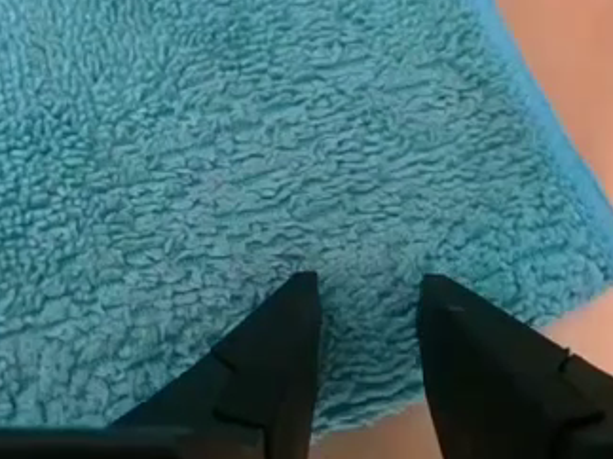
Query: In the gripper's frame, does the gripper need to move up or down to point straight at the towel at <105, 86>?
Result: up
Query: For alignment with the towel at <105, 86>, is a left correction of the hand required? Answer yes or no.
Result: yes
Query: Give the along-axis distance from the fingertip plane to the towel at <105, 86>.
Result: roughly 18 millimeters
